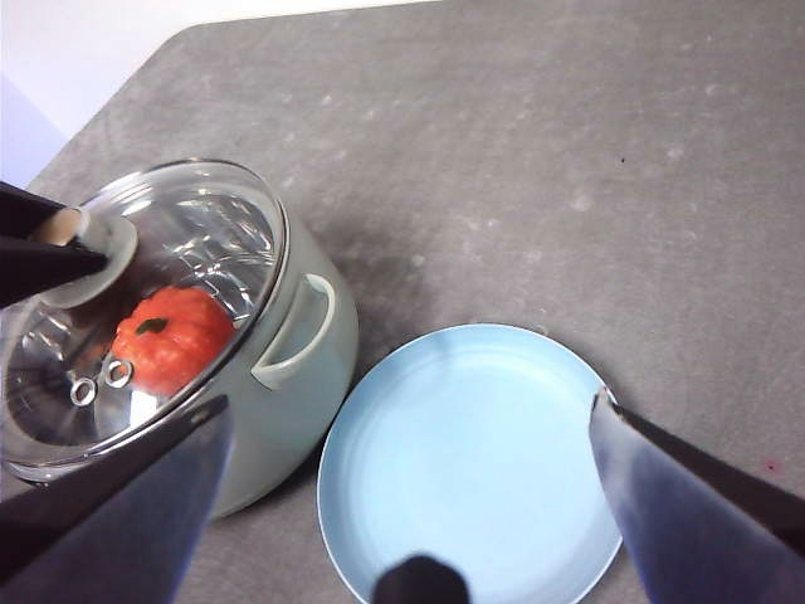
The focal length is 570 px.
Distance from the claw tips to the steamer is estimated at 23 cm.
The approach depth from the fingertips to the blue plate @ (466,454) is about 20 cm.
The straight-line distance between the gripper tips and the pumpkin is 29 cm.
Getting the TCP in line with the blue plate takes 4 cm to the right and 16 cm down.
